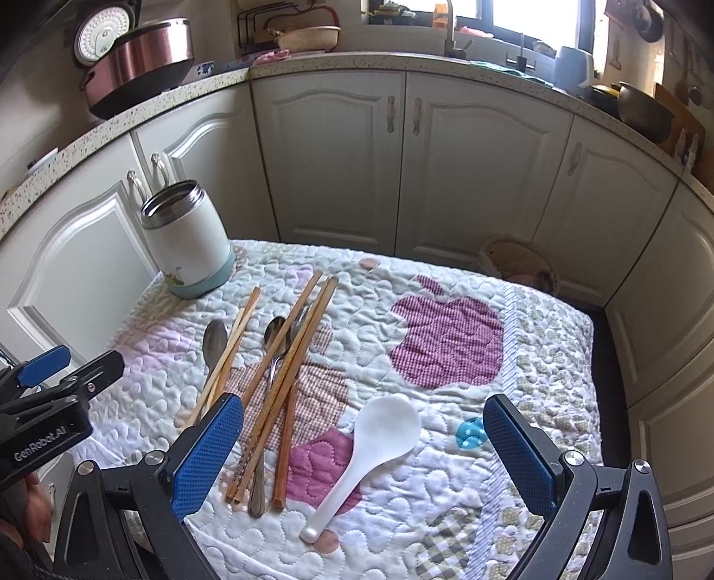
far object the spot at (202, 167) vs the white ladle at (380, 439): the spot at (202, 167)
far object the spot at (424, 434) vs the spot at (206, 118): the spot at (206, 118)
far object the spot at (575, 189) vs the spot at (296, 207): the spot at (296, 207)
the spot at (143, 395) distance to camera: 234mm
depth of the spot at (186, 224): 275mm
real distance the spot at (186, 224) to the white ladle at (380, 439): 295mm
